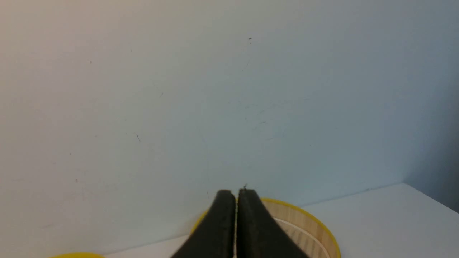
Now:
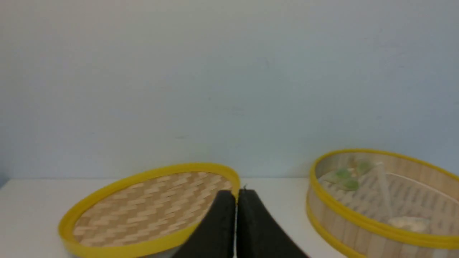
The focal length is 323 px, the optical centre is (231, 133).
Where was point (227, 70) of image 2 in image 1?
[92, 151]
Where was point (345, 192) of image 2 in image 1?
hidden
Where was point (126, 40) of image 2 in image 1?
out of view
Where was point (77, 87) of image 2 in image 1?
out of view
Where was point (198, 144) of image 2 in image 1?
[71, 228]
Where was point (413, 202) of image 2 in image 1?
hidden
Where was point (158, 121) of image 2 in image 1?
[18, 214]
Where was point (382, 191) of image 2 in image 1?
hidden
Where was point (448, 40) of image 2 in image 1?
[298, 95]
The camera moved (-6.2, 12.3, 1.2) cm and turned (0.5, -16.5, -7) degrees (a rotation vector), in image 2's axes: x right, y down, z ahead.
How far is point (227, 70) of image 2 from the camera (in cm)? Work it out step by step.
In image 1: (92, 151)
Lens distortion: small
Corrected for the turn = (92, 151) rotated by (-0.5, 16.5, 7) degrees = (191, 142)
Shift in y = 142 − 70 = 72 px
Pixels from centre = 142 − 133 = 9 px
Depth = (focal length × move down − pixels from centre × move ahead) / shift = (323 × 12.3 − 9 × 1.2) / 72 = (3972.9 − 10.8) / 72 = 3962.1 / 72 = 55.0 cm
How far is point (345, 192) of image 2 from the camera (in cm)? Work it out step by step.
In image 1: hidden, so can't triangulate
Estimated depth ≈ 57.0 cm
